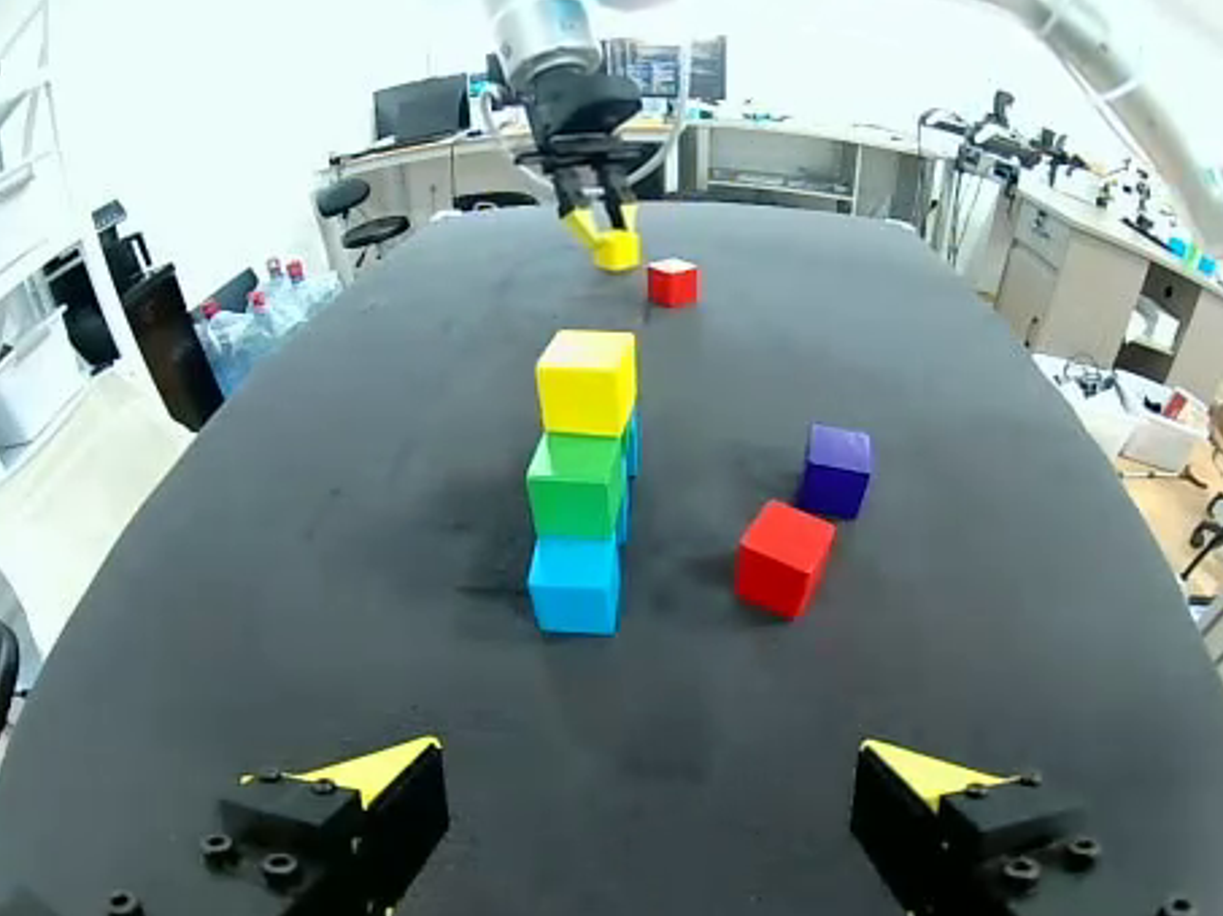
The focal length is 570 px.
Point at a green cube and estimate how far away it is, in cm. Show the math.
Pixel: (576, 482)
Opposite edges: (576, 436), (576, 536)
Size in the image = 536 − 436 = 100 px
True size ≈ 3.7 cm
Distance = focal length × true size / size in the image = 570 × 3.7 / 100 = 21.1 cm
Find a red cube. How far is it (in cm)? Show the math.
Pixel: (786, 544)
Opposite edges: (760, 607), (800, 512)
Size in the image = √((800 − 760)² + (607 − 512)²) = 103 px
True size ≈ 4.1 cm
Distance = focal length × true size / size in the image = 570 × 4.1 / 103 = 22.7 cm
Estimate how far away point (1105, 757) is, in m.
0.169
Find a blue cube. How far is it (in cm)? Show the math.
Pixel: (576, 571)
Opposite edges: (573, 539), (573, 630)
Size in the image = 630 − 539 = 91 px
True size ≈ 3.6 cm
Distance = focal length × true size / size in the image = 570 × 3.6 / 91 = 22.5 cm
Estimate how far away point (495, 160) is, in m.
2.491
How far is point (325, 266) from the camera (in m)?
2.355
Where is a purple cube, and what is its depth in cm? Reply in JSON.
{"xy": [840, 455], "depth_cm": 25.0}
